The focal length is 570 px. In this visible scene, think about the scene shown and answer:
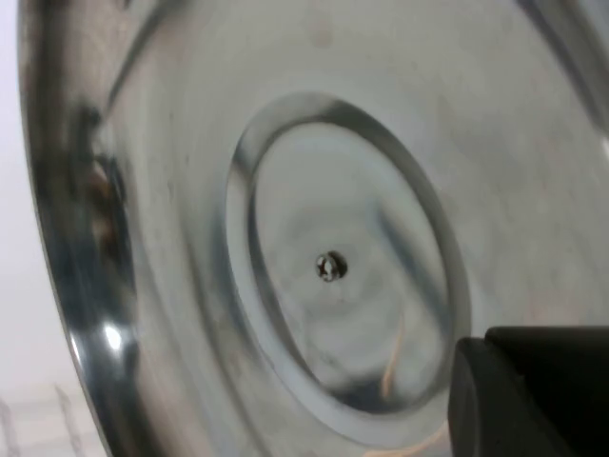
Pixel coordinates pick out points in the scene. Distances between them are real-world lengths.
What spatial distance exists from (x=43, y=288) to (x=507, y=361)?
1.544 ft

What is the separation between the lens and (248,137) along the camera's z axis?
0.665 ft

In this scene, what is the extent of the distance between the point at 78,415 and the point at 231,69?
46.8 cm

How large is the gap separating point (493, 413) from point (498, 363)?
1.7 cm

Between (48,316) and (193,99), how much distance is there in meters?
0.39

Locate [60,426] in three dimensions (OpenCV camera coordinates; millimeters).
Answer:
(-222, 176, 536)

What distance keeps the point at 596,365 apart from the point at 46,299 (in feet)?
1.60

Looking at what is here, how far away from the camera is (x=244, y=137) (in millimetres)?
203

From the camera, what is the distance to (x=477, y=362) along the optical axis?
0.10 m

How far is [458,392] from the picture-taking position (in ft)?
0.35

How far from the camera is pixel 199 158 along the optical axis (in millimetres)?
209

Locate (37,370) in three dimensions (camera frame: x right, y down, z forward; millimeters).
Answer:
(-247, 127, 544)

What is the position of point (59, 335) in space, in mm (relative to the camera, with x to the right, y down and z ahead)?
(-223, 92, 534)

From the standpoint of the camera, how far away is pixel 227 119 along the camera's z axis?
20.1 cm

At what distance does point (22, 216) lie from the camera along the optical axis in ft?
1.47

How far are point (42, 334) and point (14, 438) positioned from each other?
9.3 cm

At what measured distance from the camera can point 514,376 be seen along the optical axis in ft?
0.31

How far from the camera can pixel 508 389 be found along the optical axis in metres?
0.09
